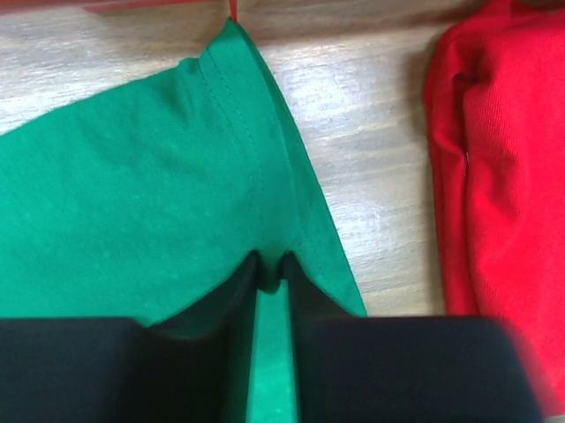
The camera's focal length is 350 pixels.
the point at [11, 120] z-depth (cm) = 14.0
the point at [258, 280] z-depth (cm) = 14.0
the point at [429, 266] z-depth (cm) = 17.8
